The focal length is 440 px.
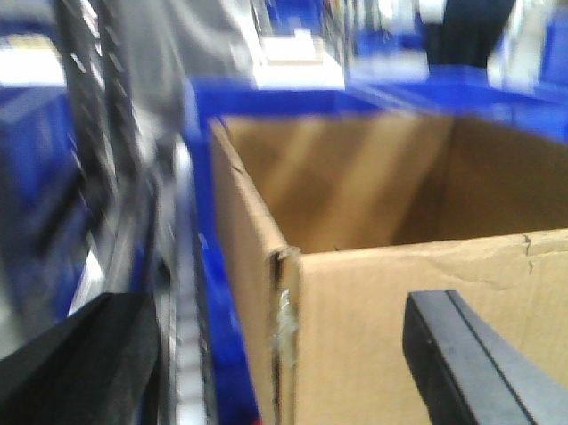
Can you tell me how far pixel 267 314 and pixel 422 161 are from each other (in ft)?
1.26

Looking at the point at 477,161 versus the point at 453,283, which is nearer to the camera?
the point at 453,283

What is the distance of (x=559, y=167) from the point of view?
42.6cm

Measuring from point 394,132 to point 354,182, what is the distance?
0.08m

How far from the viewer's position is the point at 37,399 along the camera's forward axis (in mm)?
73

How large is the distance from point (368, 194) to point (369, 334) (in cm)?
35.3

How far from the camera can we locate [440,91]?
1.05 metres

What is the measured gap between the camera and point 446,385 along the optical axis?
0.08 m

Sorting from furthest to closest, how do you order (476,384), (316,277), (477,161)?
(477,161), (316,277), (476,384)

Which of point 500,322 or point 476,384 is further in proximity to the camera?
point 500,322

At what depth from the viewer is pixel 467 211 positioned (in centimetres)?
54.9

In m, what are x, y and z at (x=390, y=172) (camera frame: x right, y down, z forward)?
(0.133, -0.051, 0.555)

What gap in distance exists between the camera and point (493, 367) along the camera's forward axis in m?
0.08

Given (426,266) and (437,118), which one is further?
(437,118)

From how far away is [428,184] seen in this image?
0.58 meters

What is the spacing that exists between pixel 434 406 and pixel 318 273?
0.374 ft

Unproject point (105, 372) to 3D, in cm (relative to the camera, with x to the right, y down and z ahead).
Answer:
(-3.4, 3.1, 8.5)

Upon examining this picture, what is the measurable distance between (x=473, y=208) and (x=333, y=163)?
6.99 inches

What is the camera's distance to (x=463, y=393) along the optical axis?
0.249 ft

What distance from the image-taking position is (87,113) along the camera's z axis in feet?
2.80

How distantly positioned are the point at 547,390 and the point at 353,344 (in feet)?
0.50

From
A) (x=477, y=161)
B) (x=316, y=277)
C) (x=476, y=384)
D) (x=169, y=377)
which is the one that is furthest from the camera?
(x=477, y=161)

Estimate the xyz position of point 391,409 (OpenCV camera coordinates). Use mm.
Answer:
(58, 107, 248)
